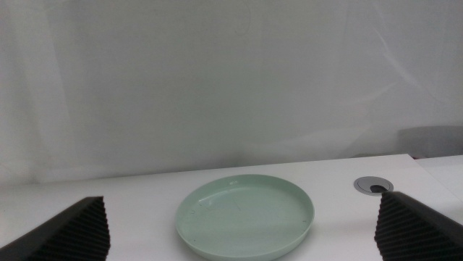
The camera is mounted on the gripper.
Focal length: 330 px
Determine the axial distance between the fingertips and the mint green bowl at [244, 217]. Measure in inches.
11.2
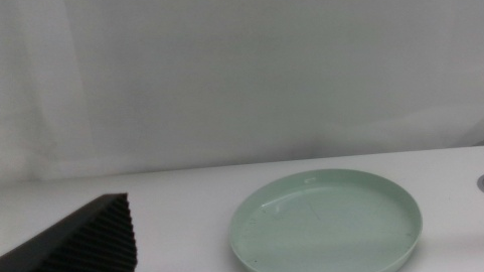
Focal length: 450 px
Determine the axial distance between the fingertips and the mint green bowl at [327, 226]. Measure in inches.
11.2
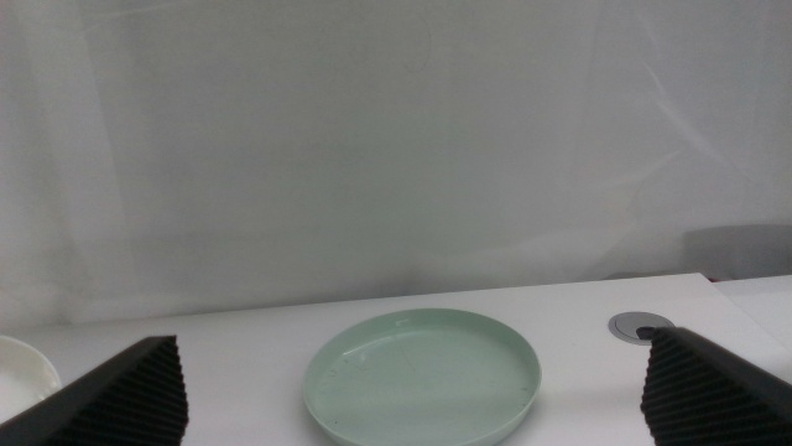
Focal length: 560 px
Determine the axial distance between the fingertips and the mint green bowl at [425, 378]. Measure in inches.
11.2
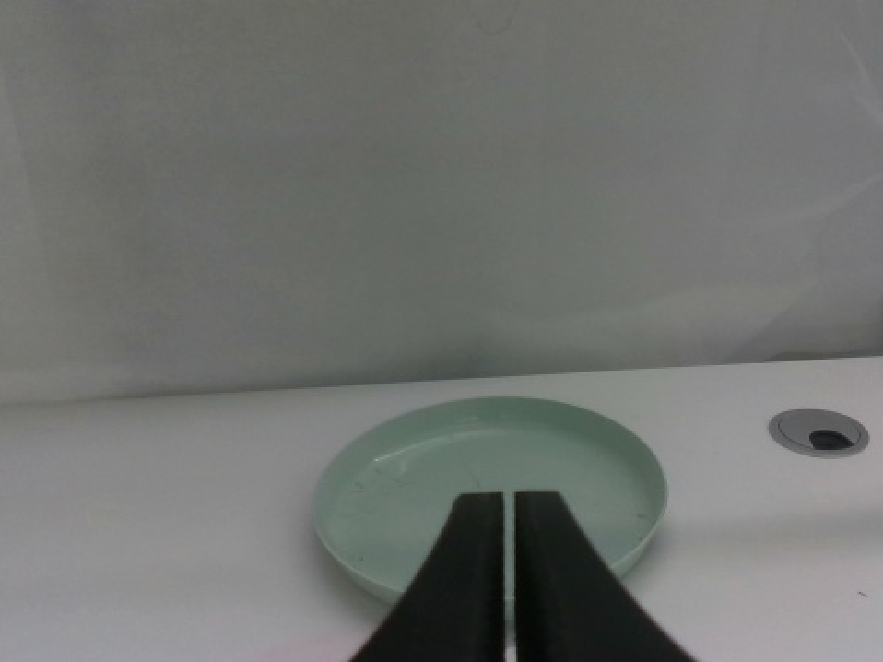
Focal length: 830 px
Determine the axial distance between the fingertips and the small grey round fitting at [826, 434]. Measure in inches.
14.0
